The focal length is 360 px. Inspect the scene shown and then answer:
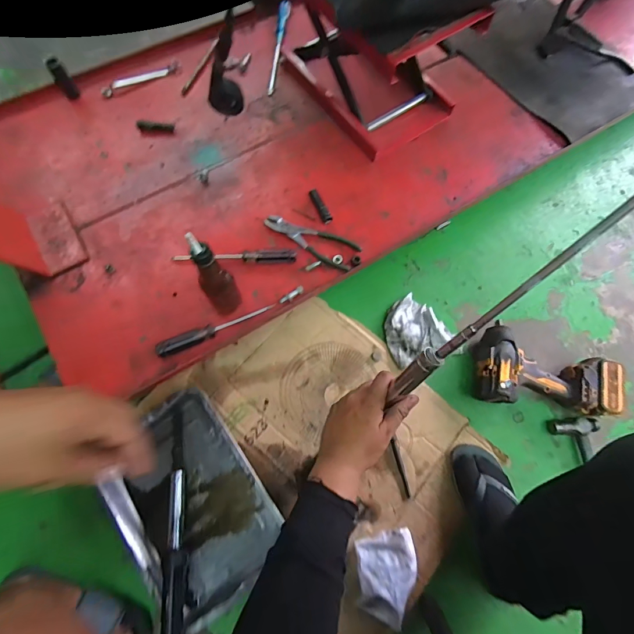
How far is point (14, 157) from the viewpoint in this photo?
786mm

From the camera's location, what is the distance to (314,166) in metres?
0.793

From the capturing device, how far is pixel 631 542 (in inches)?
16.63

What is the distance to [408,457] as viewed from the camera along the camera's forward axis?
726 millimetres

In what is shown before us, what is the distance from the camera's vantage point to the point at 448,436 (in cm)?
74.1

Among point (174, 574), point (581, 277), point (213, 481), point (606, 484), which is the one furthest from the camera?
point (581, 277)

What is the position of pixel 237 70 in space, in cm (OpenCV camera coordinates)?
(-19.6, -60.4, 88.2)

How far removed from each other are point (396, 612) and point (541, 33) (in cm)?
131.5

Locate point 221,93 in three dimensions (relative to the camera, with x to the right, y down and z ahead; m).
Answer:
(-0.159, -0.372, 0.601)

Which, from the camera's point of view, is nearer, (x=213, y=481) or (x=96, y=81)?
(x=213, y=481)

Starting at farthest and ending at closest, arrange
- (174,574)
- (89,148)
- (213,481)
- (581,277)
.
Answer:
(581,277) → (89,148) → (213,481) → (174,574)

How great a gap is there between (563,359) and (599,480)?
1.413ft

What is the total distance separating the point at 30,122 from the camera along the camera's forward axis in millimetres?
813

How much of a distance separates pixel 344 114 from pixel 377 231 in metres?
0.292

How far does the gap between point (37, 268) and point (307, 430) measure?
59.7cm

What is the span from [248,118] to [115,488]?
0.820 m

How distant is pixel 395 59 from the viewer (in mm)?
596

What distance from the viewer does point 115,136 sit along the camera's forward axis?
2.635ft

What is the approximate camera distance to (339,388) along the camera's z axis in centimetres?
76.9

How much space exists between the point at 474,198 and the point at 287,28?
0.624 metres

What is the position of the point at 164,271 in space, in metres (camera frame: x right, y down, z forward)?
(-0.297, -0.089, 0.701)

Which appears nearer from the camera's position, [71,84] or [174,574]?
[174,574]

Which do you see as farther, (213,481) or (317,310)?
(317,310)
